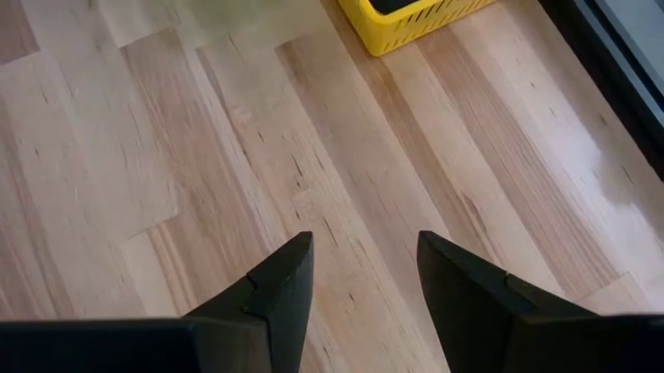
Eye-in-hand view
Do you know how far the fingertips are from the yellow basket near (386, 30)?
12.6 cm.

